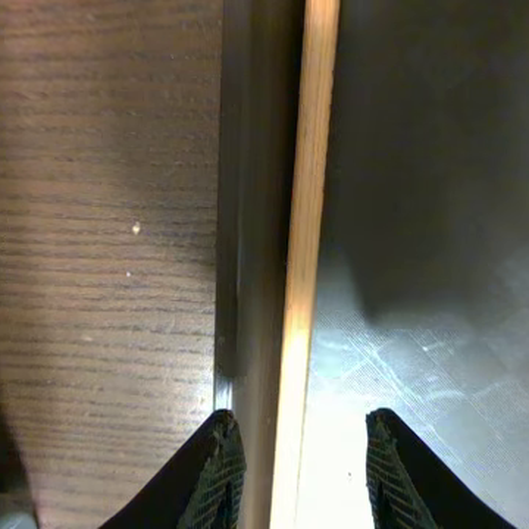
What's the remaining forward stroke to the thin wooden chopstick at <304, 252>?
2.8 cm or so.
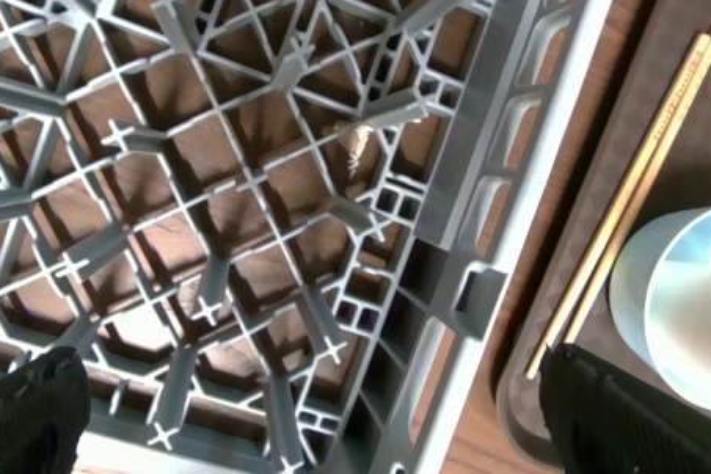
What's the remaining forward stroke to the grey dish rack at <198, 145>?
19.8 cm or so.
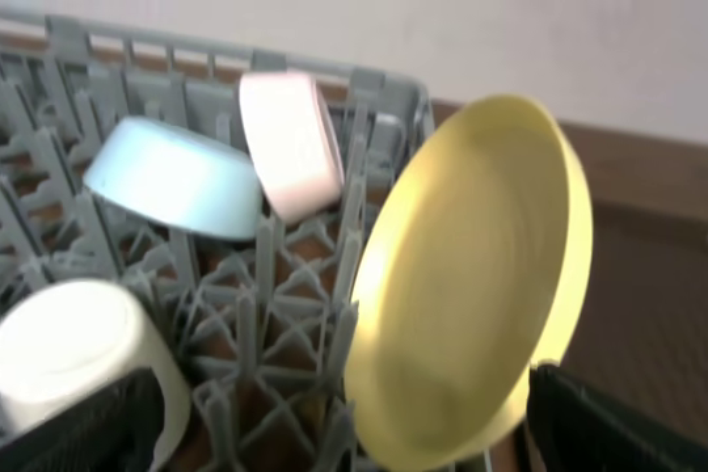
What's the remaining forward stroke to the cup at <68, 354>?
5.6 cm or so.
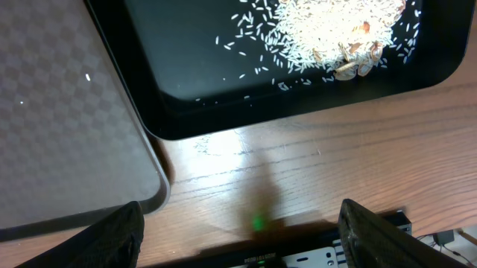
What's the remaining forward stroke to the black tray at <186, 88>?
16.6 cm or so.
